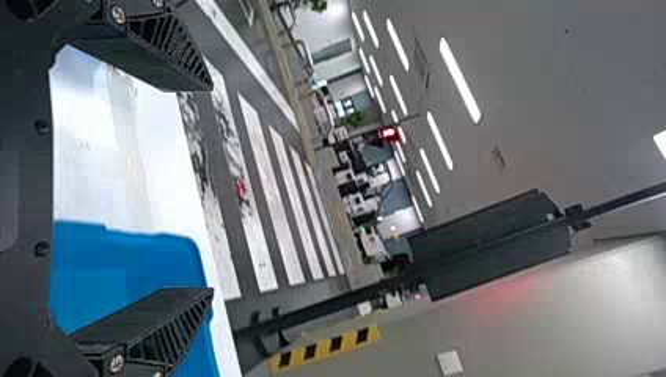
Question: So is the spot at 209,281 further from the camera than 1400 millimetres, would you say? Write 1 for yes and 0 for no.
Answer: 0

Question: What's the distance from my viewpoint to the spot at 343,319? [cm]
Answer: About 493.7 centimetres

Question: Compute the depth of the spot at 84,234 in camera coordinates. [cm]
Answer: About 33.3 centimetres

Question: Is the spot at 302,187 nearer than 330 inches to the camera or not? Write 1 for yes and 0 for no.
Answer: 1

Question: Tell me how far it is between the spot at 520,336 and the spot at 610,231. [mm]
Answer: About 1235 millimetres

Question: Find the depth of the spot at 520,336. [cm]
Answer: About 210.8 centimetres

